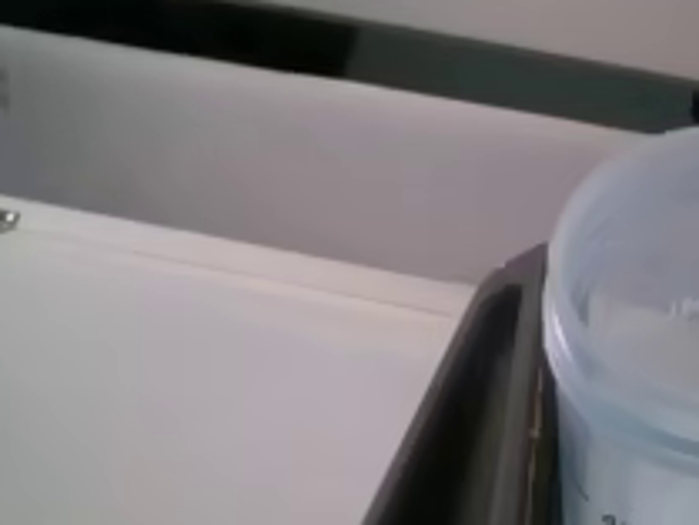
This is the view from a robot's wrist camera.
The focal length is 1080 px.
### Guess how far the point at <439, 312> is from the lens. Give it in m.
0.93 metres

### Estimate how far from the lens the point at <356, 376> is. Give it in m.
0.97 metres

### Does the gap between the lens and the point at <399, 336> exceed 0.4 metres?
Yes

